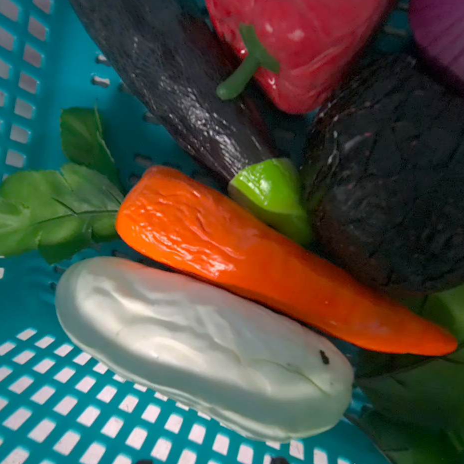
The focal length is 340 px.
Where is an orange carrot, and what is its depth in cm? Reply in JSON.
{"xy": [181, 223], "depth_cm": 13.8}
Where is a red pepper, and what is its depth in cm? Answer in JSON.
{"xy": [301, 27], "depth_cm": 10.4}
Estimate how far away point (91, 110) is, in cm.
16.6
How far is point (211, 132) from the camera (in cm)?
13.4
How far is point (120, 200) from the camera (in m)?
0.165
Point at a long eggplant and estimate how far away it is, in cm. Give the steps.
Location: (171, 60)
Edge pixels: (161, 122), (236, 64)
Apparent size = √((236 − 161)² + (122 − 64)²) = 95 px
Physical size ≈ 3.6 cm
Distance = focal length × physical size / apparent size = 340 × 3.6 / 95 = 12.9 cm
